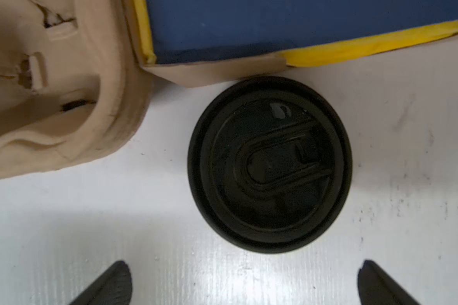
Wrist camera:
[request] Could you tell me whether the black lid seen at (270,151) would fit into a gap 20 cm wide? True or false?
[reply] true
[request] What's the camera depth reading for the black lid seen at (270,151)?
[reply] approximately 14.2 cm
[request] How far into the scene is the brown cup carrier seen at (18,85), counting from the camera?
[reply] approximately 14.2 cm
